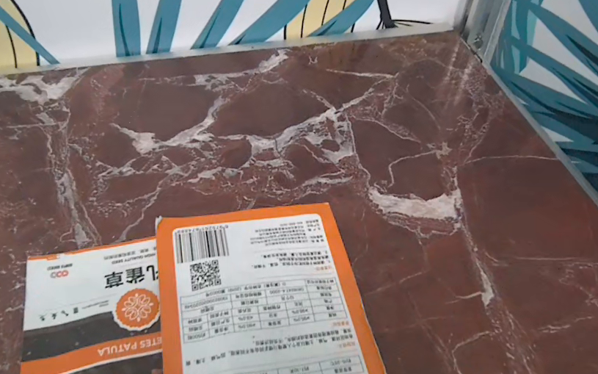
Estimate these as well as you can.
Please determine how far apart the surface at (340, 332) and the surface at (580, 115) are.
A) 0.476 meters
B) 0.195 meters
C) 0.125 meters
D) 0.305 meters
D
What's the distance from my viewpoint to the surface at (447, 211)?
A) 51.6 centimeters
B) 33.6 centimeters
B
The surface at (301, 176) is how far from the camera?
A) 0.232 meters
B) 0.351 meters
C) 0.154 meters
B
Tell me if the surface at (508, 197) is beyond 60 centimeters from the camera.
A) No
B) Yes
A
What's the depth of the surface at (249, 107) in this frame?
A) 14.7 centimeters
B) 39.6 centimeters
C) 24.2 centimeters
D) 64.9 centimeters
B
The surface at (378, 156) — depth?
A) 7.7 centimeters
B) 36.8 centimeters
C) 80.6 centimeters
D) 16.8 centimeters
B
